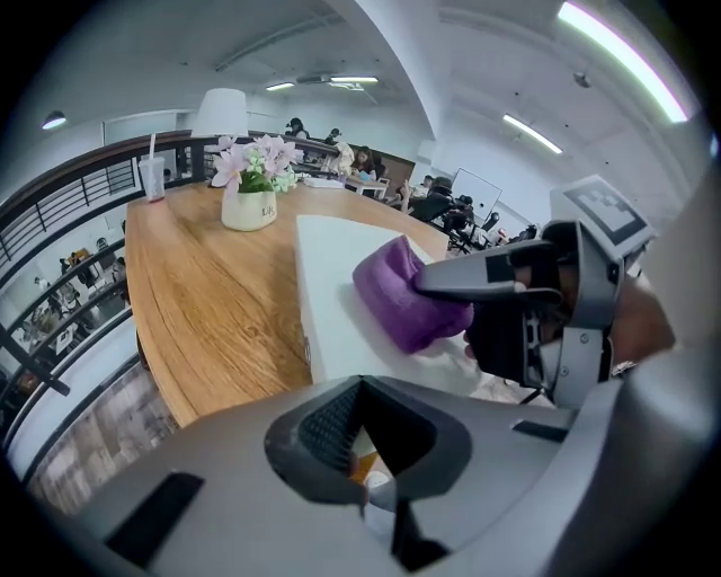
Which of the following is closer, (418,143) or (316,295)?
(316,295)

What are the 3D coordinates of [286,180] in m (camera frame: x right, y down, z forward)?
(-0.140, -0.212, 0.278)

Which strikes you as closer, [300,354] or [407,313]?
[407,313]

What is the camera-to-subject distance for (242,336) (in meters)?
0.16

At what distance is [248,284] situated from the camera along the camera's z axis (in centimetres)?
21.6

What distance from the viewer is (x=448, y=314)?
4.81 inches

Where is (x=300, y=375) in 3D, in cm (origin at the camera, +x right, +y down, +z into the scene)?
(-6.0, 8.5, 15.6)

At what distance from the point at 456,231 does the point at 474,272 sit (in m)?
3.71

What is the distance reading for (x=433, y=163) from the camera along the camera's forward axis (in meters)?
3.43

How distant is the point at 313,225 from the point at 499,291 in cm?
25.7

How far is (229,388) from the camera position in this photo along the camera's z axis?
0.12 metres

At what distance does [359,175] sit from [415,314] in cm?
228.4

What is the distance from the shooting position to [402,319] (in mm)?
125

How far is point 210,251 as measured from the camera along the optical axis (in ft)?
0.77

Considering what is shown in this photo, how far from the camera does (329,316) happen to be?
0.472ft

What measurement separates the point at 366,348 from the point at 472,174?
4.93 meters

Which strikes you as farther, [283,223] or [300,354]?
[283,223]

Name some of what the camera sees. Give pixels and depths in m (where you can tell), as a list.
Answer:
- board [332, 281]: 0.178 m
- cloth [400, 298]: 0.130 m
- flower pot [249, 203]: 0.277 m
- straw [152, 142]
